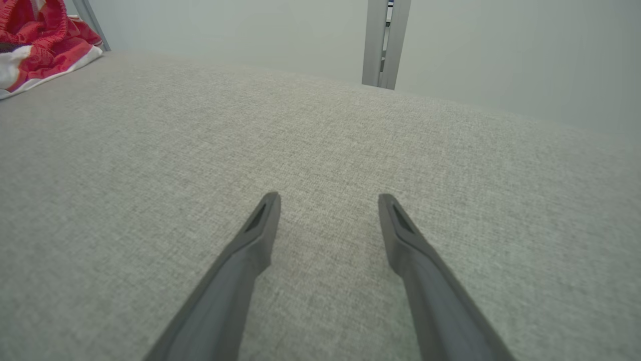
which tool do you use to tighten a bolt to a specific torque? A torque wrench
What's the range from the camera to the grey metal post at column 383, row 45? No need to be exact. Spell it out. Twenty inches
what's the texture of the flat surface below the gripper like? Fine, speckled grey
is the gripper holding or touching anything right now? No, the fingers are open with nothing between them.
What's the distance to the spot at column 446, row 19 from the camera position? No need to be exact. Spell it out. Seventeen inches
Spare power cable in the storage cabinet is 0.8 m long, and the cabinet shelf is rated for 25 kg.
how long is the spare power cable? 0.8 m
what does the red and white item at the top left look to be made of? Fabric
